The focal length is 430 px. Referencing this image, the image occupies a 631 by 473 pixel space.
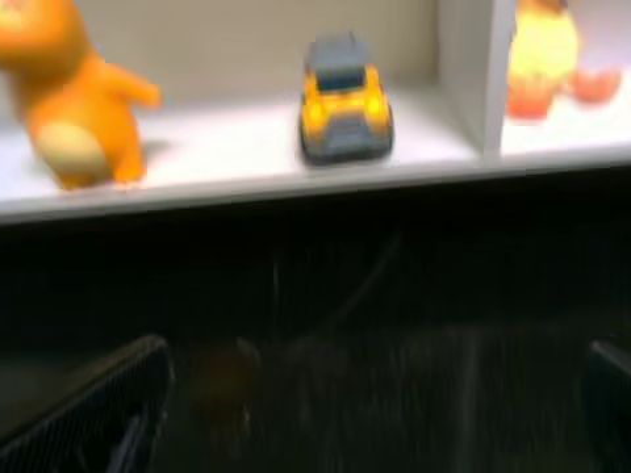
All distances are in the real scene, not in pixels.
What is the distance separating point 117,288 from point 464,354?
295 millimetres

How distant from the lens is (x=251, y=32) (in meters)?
0.42

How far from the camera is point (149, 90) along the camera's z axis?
307 mm

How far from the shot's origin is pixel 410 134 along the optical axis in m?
0.31

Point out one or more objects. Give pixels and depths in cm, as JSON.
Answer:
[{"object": "yellow-and-grey toy truck", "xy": [346, 113], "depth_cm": 27.0}, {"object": "orange duck", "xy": [55, 92], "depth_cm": 28.1}]

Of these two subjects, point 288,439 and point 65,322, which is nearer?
point 288,439

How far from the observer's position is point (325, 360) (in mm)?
285

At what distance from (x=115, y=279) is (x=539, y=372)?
35.3cm

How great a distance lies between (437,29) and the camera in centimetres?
39.8

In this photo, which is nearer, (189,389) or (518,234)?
(189,389)

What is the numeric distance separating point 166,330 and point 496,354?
0.784ft

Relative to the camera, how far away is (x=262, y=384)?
277 millimetres

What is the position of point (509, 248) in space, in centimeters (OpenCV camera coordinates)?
(16.4, 1.1, 34.8)

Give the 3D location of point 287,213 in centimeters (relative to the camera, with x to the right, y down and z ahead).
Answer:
(-2.8, -2.4, 44.7)

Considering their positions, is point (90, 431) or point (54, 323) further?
point (54, 323)

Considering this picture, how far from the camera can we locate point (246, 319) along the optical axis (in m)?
0.33

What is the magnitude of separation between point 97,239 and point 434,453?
390mm

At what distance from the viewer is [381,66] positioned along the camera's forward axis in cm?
42.5
